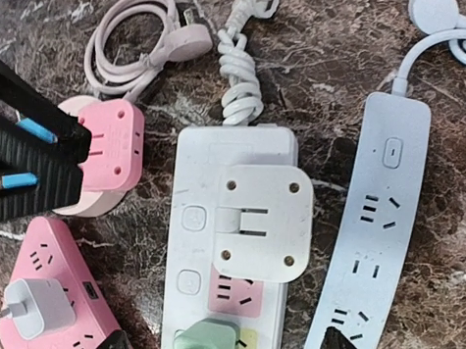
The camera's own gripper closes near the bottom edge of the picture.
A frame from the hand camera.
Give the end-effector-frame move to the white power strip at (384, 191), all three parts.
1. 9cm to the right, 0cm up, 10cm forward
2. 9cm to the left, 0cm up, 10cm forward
1
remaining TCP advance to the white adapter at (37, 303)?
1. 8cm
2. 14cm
1
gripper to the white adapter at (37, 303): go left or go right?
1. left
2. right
1
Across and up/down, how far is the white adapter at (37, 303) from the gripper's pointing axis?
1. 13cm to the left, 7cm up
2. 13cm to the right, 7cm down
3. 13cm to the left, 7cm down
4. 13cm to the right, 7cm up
3
